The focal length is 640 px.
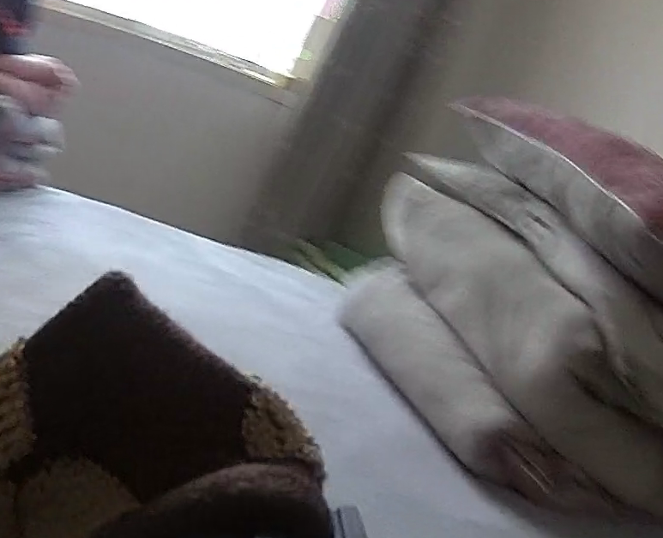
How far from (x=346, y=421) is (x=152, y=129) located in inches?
73.40

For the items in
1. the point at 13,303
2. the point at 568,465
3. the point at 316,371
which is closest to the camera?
the point at 13,303

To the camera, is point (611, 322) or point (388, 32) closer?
point (611, 322)

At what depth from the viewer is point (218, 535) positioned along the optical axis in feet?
0.404

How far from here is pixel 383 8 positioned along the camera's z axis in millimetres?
2271

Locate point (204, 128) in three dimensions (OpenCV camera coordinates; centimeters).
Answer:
(-47.1, -54.2, 235.8)

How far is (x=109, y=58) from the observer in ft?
7.291

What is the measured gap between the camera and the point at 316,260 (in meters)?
2.249

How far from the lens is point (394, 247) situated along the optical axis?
111.3 cm

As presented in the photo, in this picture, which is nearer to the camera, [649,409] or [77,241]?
[649,409]

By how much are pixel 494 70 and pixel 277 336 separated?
191.1cm

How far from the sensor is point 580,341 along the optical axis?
26.42 inches

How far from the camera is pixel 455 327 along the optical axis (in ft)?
2.904

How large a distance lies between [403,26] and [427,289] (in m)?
1.654

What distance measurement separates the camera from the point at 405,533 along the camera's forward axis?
1.694ft

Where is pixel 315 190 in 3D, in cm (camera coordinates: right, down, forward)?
(-5.9, -29.2, 237.0)

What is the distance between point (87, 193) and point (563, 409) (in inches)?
79.85

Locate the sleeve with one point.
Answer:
(108, 435)
